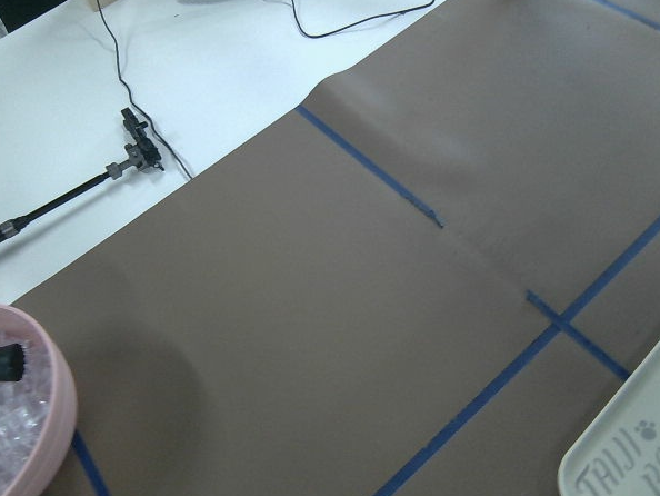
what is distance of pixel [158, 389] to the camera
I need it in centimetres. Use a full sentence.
The z-distance from the camera to pixel [158, 389] is 48.7 cm.

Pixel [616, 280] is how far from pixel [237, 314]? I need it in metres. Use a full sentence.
Measured in 3D, the distance from pixel [237, 314] to pixel [616, 280] is 0.366 m.

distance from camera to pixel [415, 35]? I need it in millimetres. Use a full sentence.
Relative to the camera, pixel [415, 35] sits at a depth of 698 mm.

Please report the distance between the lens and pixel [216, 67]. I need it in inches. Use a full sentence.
Looking through the camera, pixel [216, 67] is about 31.6 in away.

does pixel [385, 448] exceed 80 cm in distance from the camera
no

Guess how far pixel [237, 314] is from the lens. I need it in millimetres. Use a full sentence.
From the viewpoint of this photo, pixel [237, 314] is 517 mm away.

